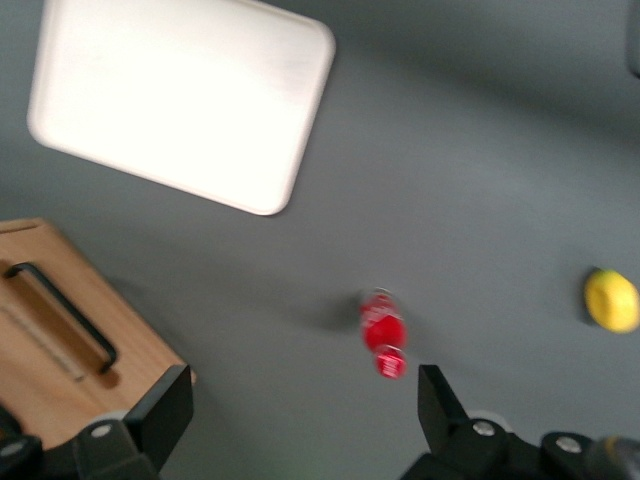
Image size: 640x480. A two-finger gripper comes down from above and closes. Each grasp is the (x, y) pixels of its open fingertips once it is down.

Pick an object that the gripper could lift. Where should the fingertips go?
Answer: [[358, 340], [418, 356]]

